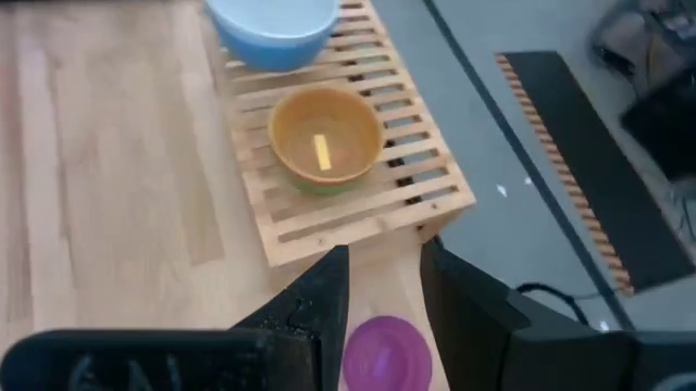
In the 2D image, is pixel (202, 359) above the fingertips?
no
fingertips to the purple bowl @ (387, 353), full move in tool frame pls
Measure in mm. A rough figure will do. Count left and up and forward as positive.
-42, -317, 282
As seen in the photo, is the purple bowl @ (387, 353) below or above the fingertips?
below
